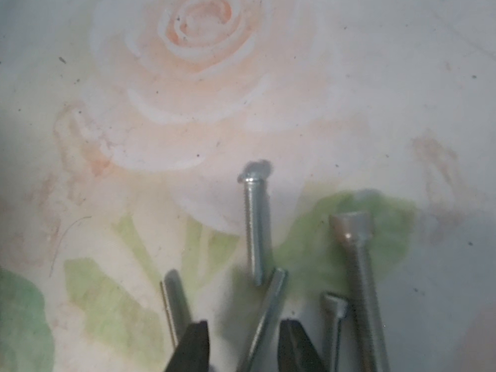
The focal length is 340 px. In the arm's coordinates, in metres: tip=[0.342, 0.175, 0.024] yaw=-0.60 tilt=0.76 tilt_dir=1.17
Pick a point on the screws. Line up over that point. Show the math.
Screws: pixel (257, 226)
Where the gripper would land: (244, 326)
Gap right in the image ≈ 0.005 m
Gap up in the image ≈ 0.029 m
Image right, in the arm's axes = (cos(yaw), sin(yaw)) = (cos(-0.60), sin(-0.60)) = (0.825, -0.565)
Image up, in the arm's axes = (-sin(yaw), cos(yaw)) = (0.565, 0.825)
Move = gap right · image right + gap up · image up = 0.005 · (0.825, -0.565) + 0.029 · (0.565, 0.825) = (0.021, 0.021) m
Goal = tip + move = (0.342, 0.175) + (0.021, 0.021) = (0.363, 0.196) m
Length of the move = √(0.021² + 0.021²) = 0.030 m
Lined up to begin with (within 0.02 m)? 0.030 ≥ 0.02, so no
